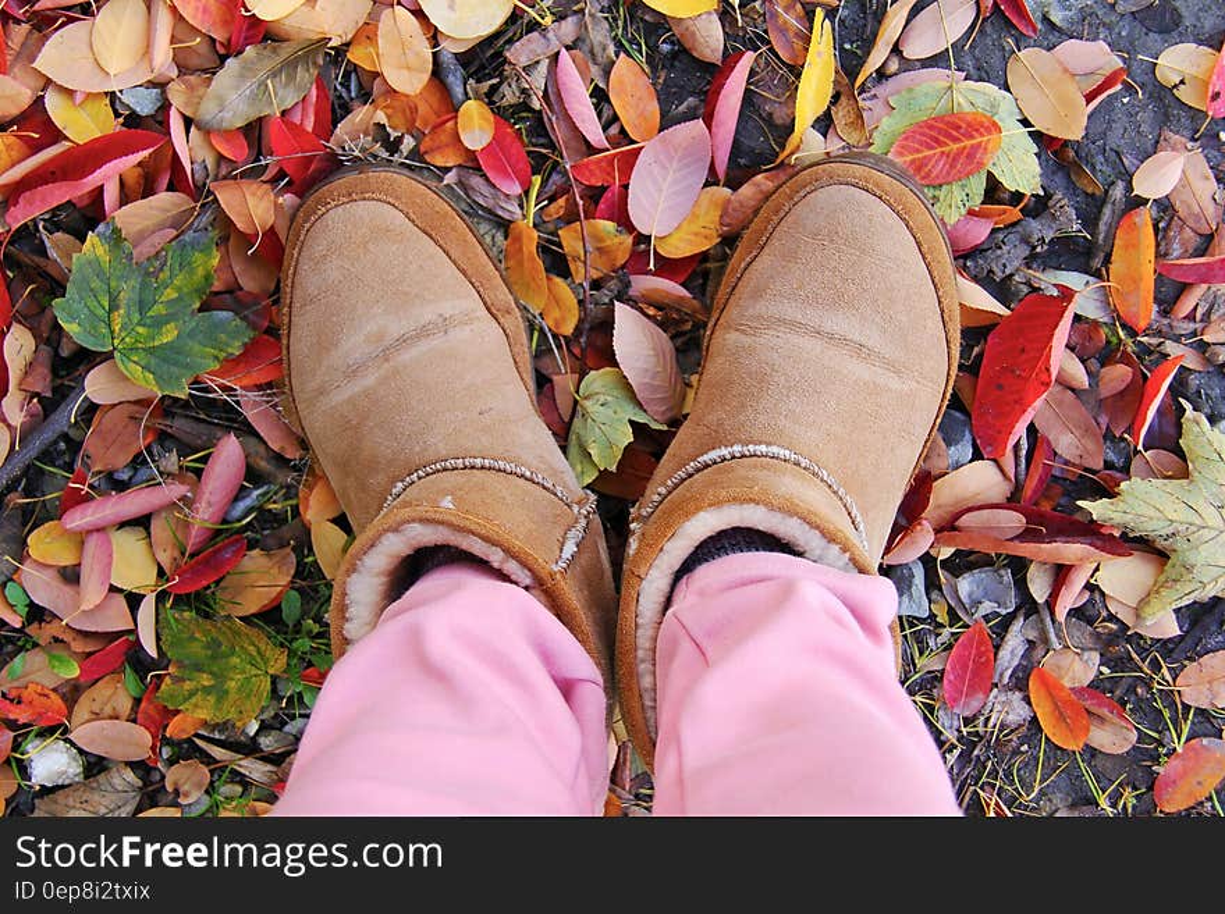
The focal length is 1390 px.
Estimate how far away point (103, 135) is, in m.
0.59
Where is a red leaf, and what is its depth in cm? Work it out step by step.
Position in the image: (1019, 369)
Edge pixels: (983, 454), (1051, 295)
Apparent size = sqrt((1051 - 983)^2 + (454 - 295)^2) = 173 px
Real size ≈ 7.6 cm
Depth = focal length * real size / apparent size = 1390 * 7.6 / 173 = 61.1 cm
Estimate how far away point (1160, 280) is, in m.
0.63
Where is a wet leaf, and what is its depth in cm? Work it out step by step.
Position in the image: (151, 308)
Edge pixels: (73, 266), (234, 352)
Apparent size = sqrt((234 - 73)^2 + (352 - 266)^2) = 183 px
Real size ≈ 7.8 cm
Depth = focal length * real size / apparent size = 1390 * 7.8 / 183 = 59.2 cm
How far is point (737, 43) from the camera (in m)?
0.62
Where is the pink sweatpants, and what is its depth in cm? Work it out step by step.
Position in the image: (543, 703)
Edge pixels: (309, 725), (905, 697)
Apparent size = sqrt((905 - 309)^2 + (725 - 697)^2) = 597 px
Real size ≈ 19.7 cm
Depth = focal length * real size / apparent size = 1390 * 19.7 / 597 = 45.9 cm
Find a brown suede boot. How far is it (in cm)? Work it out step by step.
Position in the image: (801, 394)
Edge pixels: (629, 732), (909, 185)
Apparent size = sqrt((909 - 629)^2 + (732 - 185)^2) = 614 px
Real size ≈ 26.5 cm
Depth = focal length * real size / apparent size = 1390 * 26.5 / 614 = 60.0 cm
